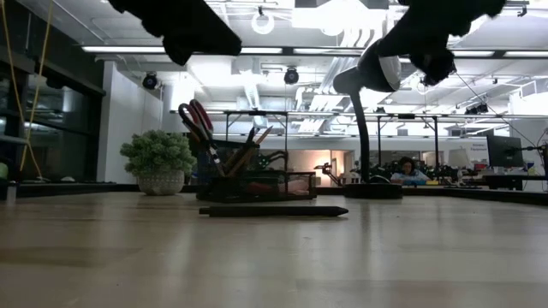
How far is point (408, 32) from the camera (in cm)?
31.7
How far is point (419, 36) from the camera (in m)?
0.316
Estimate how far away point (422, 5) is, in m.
0.318
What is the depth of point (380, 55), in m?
0.336
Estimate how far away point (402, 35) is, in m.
0.321
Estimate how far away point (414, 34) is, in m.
0.313
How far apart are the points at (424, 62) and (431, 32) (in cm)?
10.3
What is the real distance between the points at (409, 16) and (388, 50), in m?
0.044
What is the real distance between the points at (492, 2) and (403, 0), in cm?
10.6
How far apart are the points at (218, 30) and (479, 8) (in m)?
0.289
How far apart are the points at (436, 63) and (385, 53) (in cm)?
11.8
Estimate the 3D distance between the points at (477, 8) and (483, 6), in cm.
0.8
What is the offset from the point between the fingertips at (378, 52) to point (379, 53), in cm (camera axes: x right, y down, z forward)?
0.0, 0.3, -0.5
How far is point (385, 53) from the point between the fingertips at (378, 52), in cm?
0.9
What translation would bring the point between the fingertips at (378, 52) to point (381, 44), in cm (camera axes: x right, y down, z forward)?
0.2, -0.7, -0.5
